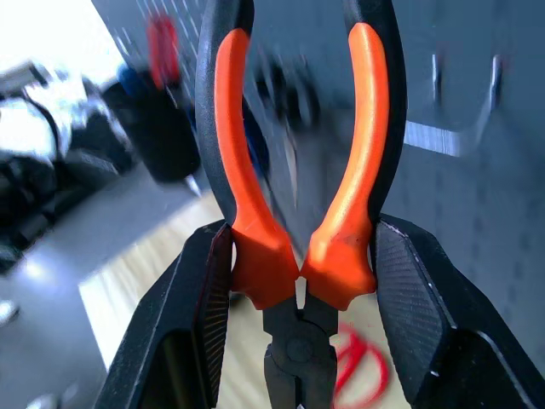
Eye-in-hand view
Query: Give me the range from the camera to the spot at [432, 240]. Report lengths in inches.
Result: Roughly 3.0 in.
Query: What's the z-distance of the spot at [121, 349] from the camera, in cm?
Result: Roughly 6.1 cm.
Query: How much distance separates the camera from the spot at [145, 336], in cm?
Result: Roughly 6.0 cm.
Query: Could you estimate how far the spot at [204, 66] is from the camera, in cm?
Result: Roughly 8.9 cm.
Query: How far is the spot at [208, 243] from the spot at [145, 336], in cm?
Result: Roughly 2.6 cm.
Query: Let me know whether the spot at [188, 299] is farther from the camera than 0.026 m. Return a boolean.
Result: True
